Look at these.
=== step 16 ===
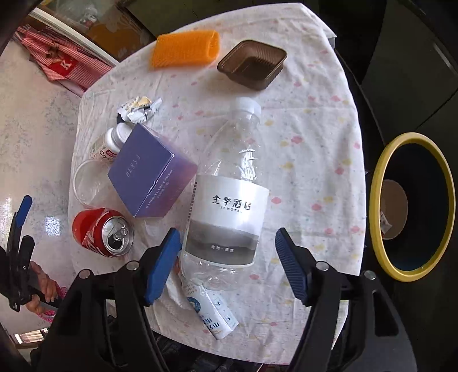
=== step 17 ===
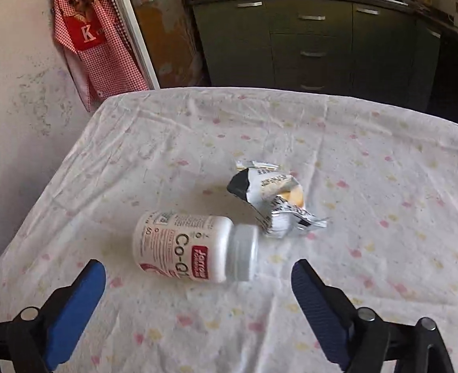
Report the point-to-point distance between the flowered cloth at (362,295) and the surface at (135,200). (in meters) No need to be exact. Estimated: 0.22 m.
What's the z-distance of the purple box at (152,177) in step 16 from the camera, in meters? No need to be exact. I'd say 0.15 m.
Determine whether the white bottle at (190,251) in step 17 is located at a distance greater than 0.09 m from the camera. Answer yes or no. Yes
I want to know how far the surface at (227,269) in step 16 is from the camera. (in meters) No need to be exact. I'd estimate 0.12 m.
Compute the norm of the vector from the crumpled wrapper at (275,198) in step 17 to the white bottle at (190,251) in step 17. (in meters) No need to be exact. roughly 0.07 m
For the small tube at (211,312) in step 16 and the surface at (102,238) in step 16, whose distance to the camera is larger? The surface at (102,238) in step 16 is the more distant one.
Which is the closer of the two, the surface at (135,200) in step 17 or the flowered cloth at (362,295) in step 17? It looks like the flowered cloth at (362,295) in step 17 is nearer.
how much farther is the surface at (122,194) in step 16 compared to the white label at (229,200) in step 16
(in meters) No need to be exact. The surface at (122,194) in step 16 is 0.04 m farther back.
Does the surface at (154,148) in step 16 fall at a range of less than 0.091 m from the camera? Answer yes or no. No
